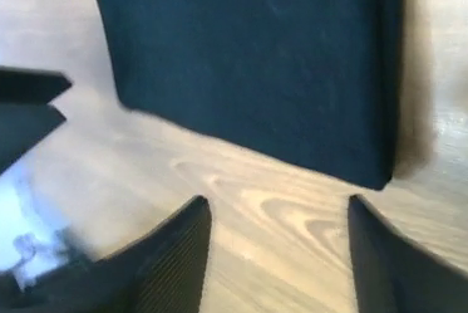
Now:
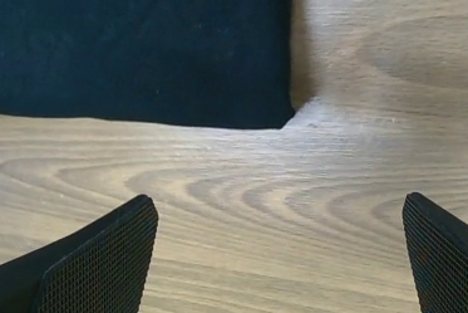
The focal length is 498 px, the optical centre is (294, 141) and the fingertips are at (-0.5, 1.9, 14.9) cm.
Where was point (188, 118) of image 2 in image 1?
[300, 159]
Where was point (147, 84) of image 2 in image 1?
[266, 121]
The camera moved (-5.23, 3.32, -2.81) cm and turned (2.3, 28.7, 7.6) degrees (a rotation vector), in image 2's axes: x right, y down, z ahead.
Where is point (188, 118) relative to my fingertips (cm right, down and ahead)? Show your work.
Match in image 1: (300, 159)
Lens distortion: small
Corrected for the turn = (300, 159) rotated by (-2.3, -28.7, -7.6) degrees = (34, 200)
Shift in x = 34 − 188 = -154 px
Pixels from centre = 34 − 294 = -260 px
Depth = (focal length × move right − pixels from centre × move ahead) / shift = (498 × (-5.23) − (-260) × (-2.81)) / (-154) = (-2604.54 − 730.6) / (-154) = -3335.14 / (-154) = 21.7 cm
Right of the camera = (x − centre x) × depth / focal length = (188 − 294) × 21.7 / 498 = -4.6 cm
Down from the camera = (y − centre y) × depth / focal length = (118 − 141) × 21.7 / 498 = -1.0 cm
Offset = (right, down, depth) − fingertips = (-4.6, -1.0, 21.7) − (-0.5, 1.9, 14.9) = (-4.1, -2.9, 6.8) cm
Is that point where the fingertips would close? no
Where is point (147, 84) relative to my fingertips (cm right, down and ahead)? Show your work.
Match in image 1: (266, 121)
Lens distortion: small
Corrected for the turn = (266, 121) rotated by (-2.3, -28.7, -7.6) degrees = (-17, 163)
Shift in x = -17 − 147 = -164 px
Pixels from centre = -17 − 294 = -311 px
Depth = (focal length × move right − pixels from centre × move ahead) / shift = (498 × (-5.23) − (-311) × (-2.81)) / (-164) = (-2604.54 − 873.91) / (-164) = -3478.45 / (-164) = 21.2 cm
Right of the camera = (x − centre x) × depth / focal length = (147 − 294) × 21.2 / 498 = -6.3 cm
Down from the camera = (y − centre y) × depth / focal length = (84 − 141) × 21.2 / 498 = -2.4 cm
Offset = (right, down, depth) − fingertips = (-6.3, -2.4, 21.2) − (-0.5, 1.9, 14.9) = (-5.8, -4.3, 6.3) cm
Is that point where the fingertips would close? no
